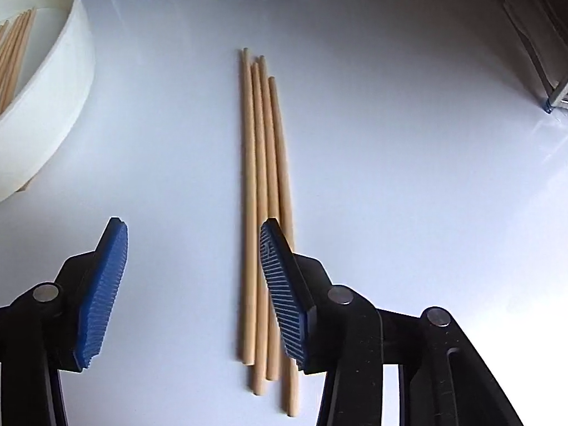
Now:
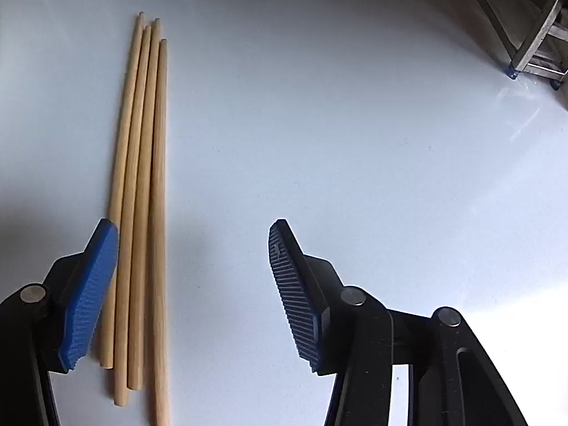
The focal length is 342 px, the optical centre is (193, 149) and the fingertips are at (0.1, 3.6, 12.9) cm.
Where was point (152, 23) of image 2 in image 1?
[257, 59]
